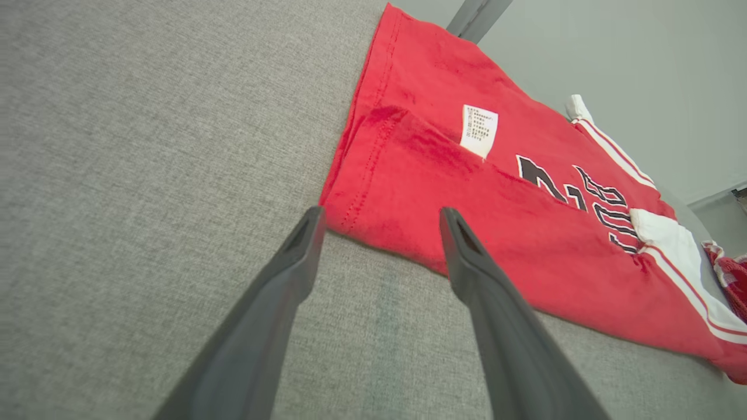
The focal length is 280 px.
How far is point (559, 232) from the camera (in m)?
0.19
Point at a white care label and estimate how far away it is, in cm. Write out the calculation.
Pixel: (478, 118)
Opposite edges: (462, 128), (494, 136)
Span in pixels = √((494 − 462)² + (136 − 128)²) = 33 px
Physical span ≈ 2.3 cm
Distance from the camera = focal length × physical span / span in pixels = 280 × 2.3 / 33 = 19.5 cm
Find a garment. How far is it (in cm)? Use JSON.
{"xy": [452, 143], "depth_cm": 17.9}
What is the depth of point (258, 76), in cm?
16.2
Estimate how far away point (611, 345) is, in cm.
18.8
